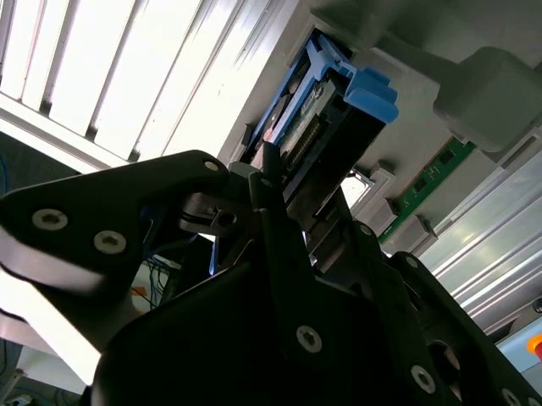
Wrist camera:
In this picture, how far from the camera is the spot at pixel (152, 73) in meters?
0.256 meters
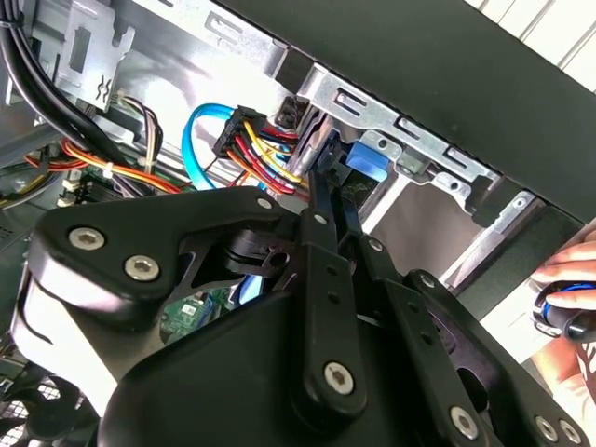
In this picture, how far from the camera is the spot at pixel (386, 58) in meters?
0.115 meters
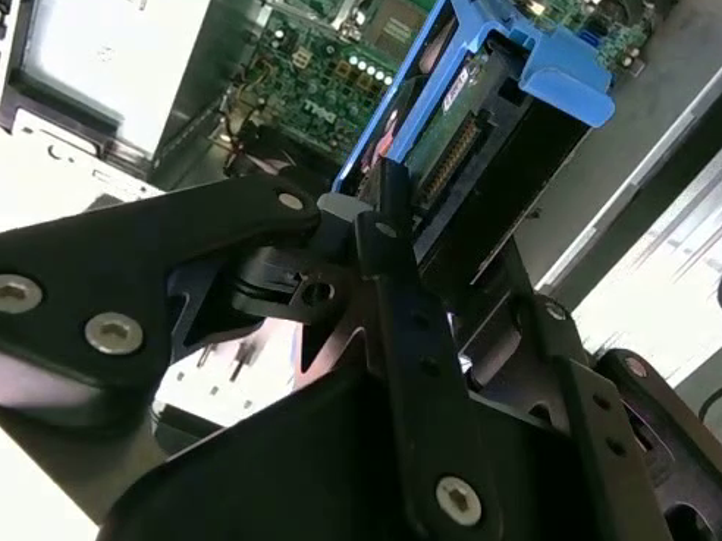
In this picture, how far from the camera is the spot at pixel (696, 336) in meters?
0.555 meters
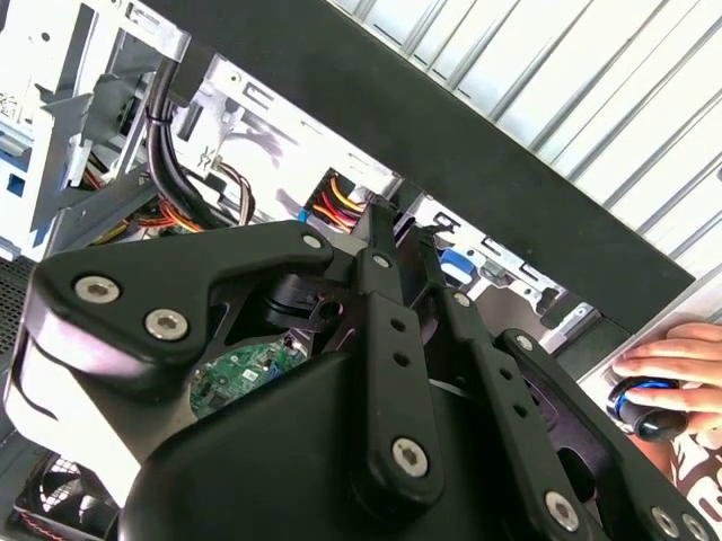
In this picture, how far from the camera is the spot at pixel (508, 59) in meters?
0.310 meters
